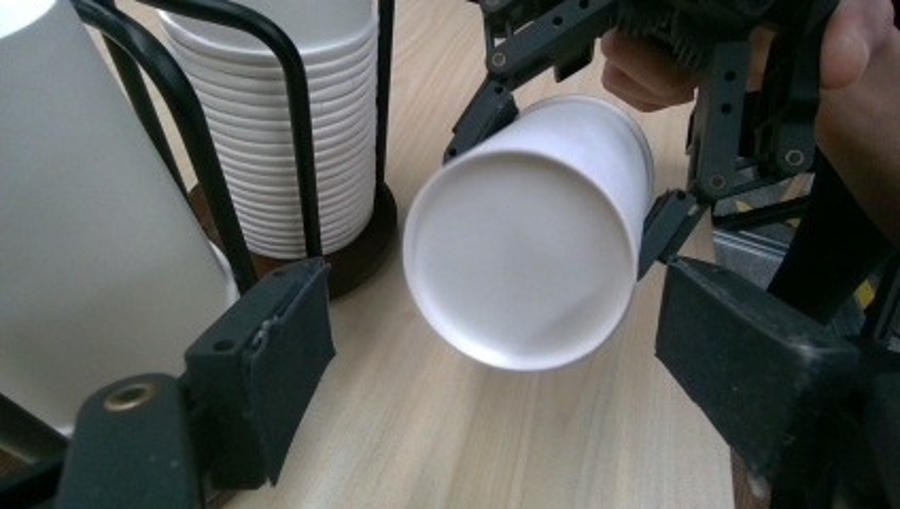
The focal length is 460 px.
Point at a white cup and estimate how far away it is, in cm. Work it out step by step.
Position in the image: (527, 219)
Edges: (413, 209), (637, 248)
Span in pixels = √((637 - 413)² + (248 - 209)²) = 227 px
Physical span ≈ 5.0 cm
Distance = focal length × physical span / span in pixels = 460 × 5.0 / 227 = 10.1 cm
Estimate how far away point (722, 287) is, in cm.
7.9
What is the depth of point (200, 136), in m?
0.109
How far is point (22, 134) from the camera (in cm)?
7.7
